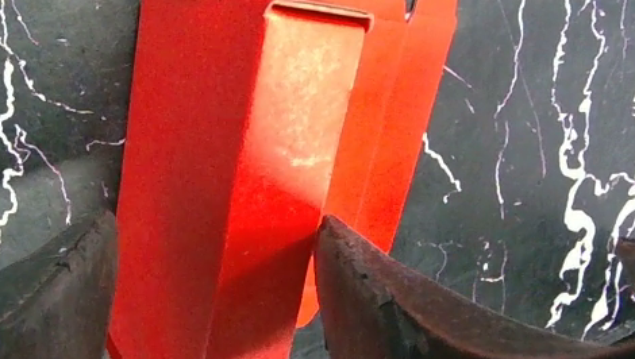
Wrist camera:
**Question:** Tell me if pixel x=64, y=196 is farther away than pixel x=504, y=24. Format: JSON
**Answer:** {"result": false}

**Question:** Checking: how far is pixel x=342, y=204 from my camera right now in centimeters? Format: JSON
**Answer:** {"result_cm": 25}

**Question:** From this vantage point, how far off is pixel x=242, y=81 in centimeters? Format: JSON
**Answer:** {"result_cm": 12}

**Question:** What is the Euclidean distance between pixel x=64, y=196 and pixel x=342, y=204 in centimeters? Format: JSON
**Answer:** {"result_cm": 11}

